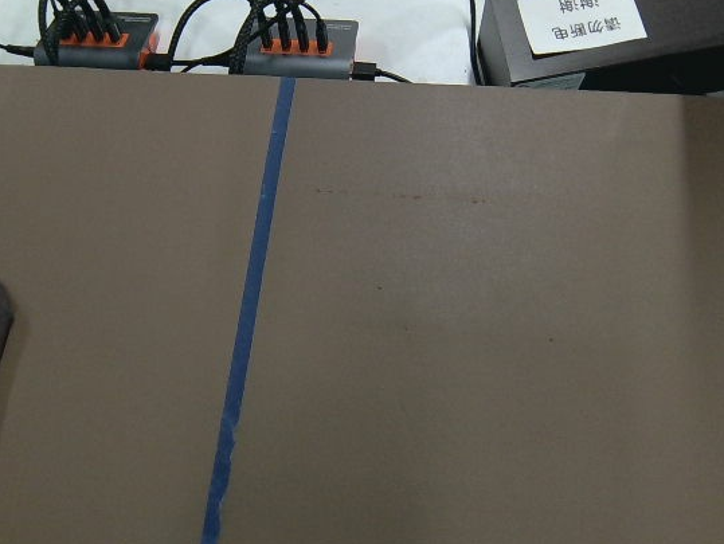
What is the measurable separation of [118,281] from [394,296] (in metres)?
0.169

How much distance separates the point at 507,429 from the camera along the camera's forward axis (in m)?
0.341

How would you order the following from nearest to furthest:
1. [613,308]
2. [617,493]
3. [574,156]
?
[617,493] → [613,308] → [574,156]

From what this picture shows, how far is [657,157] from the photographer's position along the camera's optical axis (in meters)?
0.379

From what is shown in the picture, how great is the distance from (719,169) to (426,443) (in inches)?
9.35

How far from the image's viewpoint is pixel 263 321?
1.198 ft

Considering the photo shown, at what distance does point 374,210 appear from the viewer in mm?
381

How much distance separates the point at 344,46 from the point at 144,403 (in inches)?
12.39

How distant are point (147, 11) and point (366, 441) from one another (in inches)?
17.31

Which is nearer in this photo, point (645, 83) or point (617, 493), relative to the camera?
point (617, 493)

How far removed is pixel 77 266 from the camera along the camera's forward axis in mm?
382

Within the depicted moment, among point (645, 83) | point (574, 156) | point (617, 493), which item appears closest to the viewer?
point (617, 493)

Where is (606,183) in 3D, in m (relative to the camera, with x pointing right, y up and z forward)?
(0.146, 0.053, 0.377)

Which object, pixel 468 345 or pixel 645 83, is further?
pixel 645 83

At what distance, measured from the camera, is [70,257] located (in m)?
0.384

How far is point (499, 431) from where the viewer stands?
0.341 m

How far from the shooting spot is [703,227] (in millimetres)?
366

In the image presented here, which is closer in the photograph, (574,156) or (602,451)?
(602,451)

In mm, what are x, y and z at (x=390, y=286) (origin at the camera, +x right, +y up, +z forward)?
(17, -9, 367)

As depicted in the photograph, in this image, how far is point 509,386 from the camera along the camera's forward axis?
1.140 feet

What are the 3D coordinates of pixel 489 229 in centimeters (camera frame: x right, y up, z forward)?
(7.6, 2.6, 37.3)

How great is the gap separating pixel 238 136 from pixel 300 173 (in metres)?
0.050

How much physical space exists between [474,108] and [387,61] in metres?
0.161
